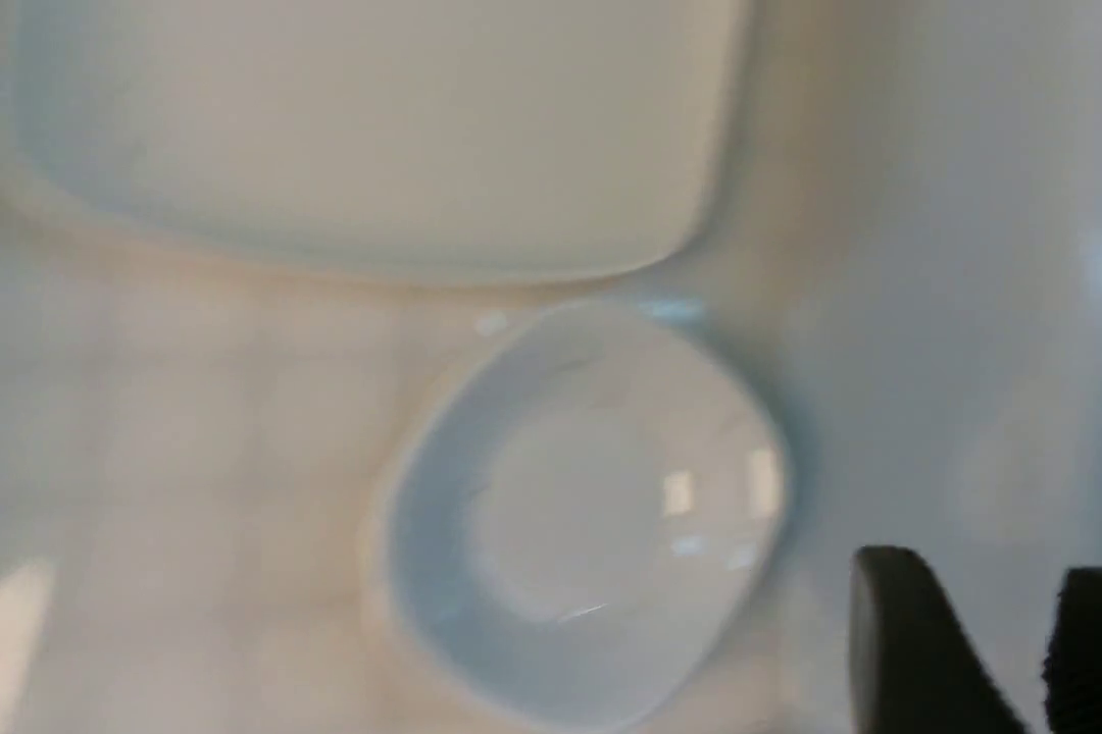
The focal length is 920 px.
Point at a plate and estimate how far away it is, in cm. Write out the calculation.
Position in the image: (587, 495)
Opposite edges: (462, 686), (694, 345)
Size in the image = sqrt((694 - 462)**2 + (686 - 345)**2) = 412 px
Real size ~ 13.6 cm
Distance = focal length * real size / size in the image = 920 * 13.6 / 412 = 30.4 cm
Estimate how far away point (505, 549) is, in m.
0.316
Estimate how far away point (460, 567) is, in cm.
30.9
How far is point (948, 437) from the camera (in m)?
0.282
